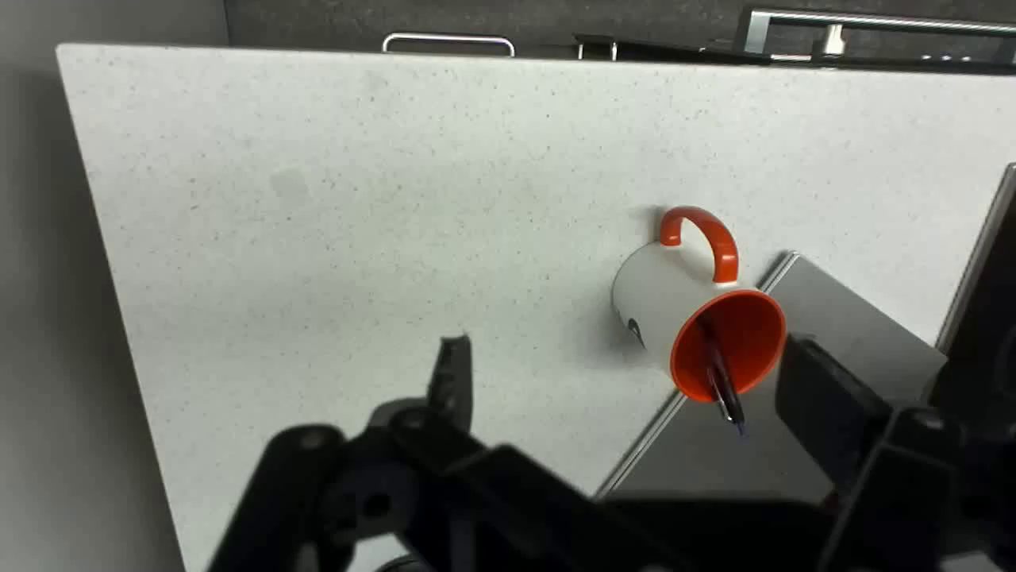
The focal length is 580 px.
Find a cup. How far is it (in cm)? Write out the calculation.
Pixel: (679, 291)
Endpoints: (649, 244), (761, 379)
Size in pixels = sqrt((761 - 649)^2 + (379 - 244)^2) = 175 px
Actual size: about 12.4 cm
Depth = focal length * actual size / size in pixels = 580 * 12.4 / 175 = 41.1 cm
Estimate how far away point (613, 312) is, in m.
0.468
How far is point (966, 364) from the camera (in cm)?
55.4
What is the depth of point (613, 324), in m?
0.474
